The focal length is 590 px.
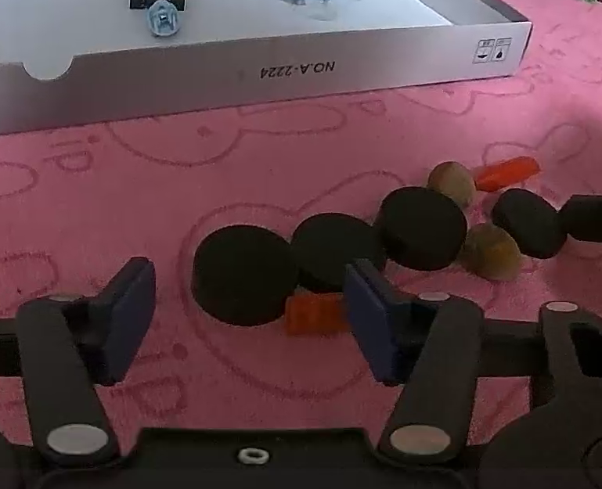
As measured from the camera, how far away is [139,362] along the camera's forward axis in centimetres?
16.3

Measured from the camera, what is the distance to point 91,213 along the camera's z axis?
0.199m

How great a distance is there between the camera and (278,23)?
1.063 feet

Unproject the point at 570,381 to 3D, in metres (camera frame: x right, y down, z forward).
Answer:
(0.037, 0.020, 0.074)

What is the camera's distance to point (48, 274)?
17.8cm

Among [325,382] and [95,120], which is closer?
[325,382]

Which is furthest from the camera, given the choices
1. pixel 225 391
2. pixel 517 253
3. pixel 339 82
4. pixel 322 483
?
pixel 339 82

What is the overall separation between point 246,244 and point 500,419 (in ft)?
0.322

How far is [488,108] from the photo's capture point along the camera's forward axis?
29.6 cm

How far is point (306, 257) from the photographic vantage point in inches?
7.59

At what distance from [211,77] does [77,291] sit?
4.44 inches

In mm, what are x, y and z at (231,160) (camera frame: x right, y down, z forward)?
(-28, -34, 233)

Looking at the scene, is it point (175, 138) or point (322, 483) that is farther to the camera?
point (175, 138)

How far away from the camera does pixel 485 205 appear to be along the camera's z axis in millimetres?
236

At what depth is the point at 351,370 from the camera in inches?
6.85

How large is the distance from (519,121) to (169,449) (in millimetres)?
278

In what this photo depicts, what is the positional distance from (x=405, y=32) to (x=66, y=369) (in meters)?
0.239
